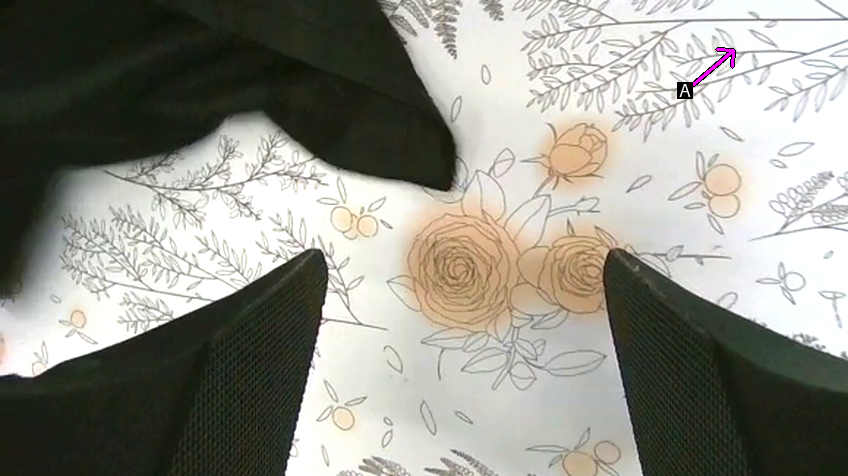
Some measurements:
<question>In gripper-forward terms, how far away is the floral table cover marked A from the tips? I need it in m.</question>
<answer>About 0.059 m</answer>
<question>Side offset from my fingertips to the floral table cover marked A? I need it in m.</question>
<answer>Right by 0.079 m</answer>
